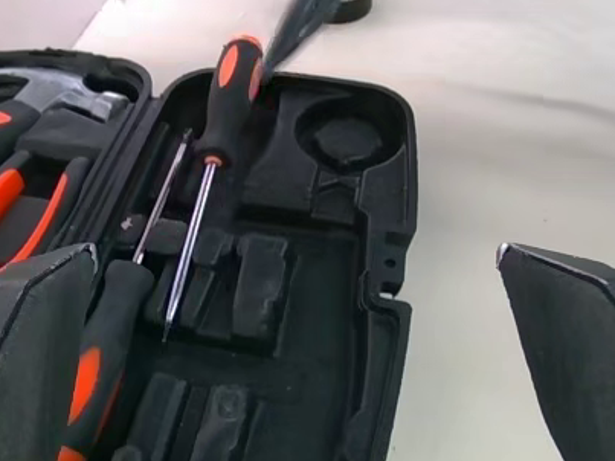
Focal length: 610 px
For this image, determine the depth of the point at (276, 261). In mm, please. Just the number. 255
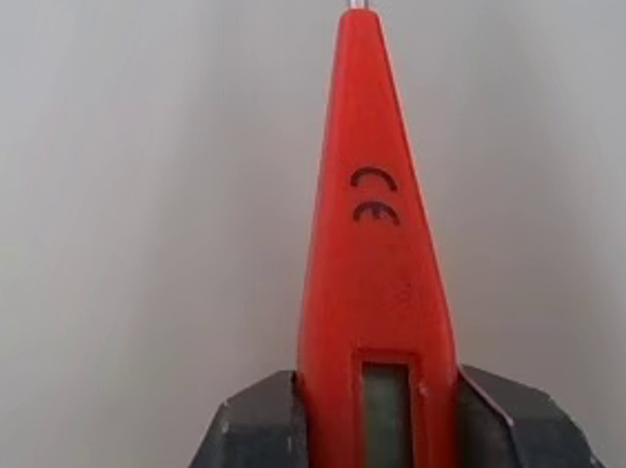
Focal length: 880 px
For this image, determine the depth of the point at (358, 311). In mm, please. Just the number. 88
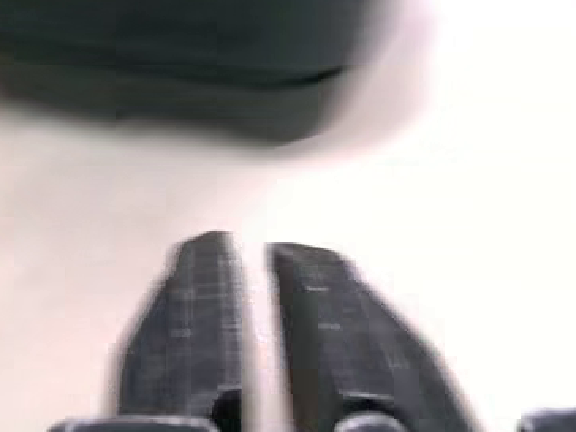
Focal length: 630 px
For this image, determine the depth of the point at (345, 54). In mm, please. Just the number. 147
